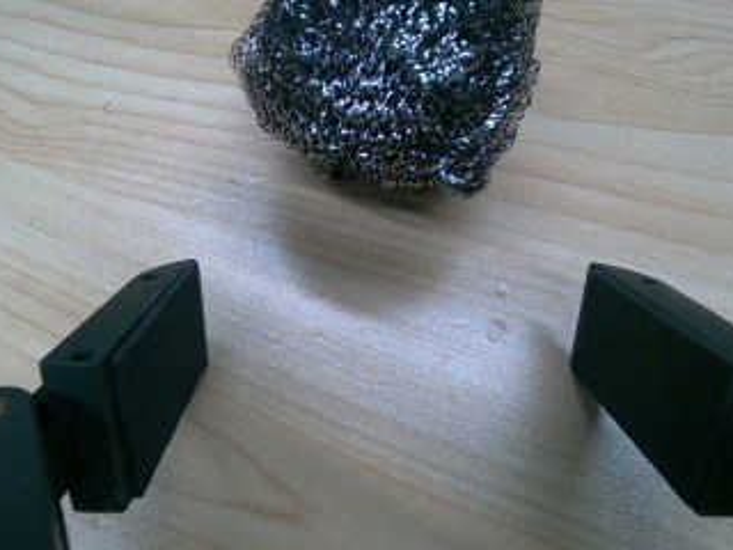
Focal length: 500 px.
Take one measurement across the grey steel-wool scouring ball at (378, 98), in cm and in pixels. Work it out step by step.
Actual size ≈ 5.3 cm
Endpoints: (248, 98), (530, 98)
Size in pixels = 530 − 248 = 282 px
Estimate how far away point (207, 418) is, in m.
0.10
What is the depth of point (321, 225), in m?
0.12
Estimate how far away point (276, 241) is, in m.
0.12
